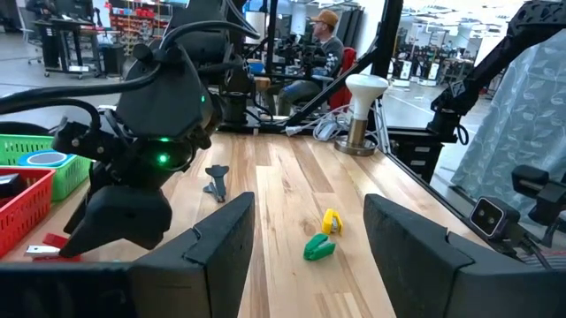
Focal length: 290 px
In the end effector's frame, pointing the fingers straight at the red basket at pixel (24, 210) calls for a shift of 12 in left and 4 in down.
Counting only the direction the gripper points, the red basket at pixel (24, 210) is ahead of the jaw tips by 7 in.
